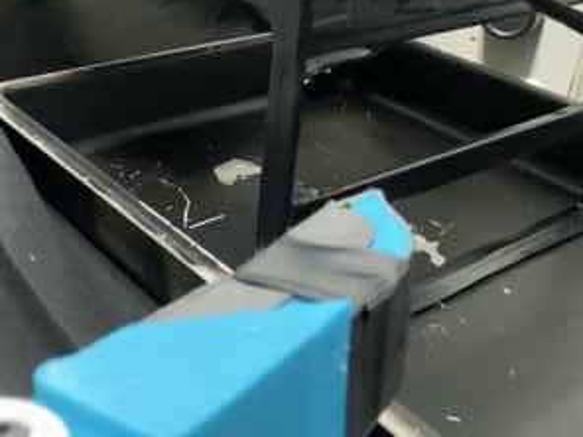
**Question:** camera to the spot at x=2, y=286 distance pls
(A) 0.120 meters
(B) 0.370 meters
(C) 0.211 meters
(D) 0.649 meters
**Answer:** (B)

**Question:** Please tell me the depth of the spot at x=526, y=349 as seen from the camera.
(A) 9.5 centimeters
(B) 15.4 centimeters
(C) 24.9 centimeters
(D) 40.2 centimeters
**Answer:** (D)

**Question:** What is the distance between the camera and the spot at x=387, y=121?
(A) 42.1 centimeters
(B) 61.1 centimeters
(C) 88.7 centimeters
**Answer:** (B)

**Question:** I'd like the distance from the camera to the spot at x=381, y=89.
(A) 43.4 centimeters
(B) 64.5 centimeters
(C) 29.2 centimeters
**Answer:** (B)

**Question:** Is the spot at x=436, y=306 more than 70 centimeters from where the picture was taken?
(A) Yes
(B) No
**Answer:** (B)

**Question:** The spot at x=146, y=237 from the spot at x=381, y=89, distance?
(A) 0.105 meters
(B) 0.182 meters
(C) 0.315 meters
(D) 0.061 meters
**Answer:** (C)

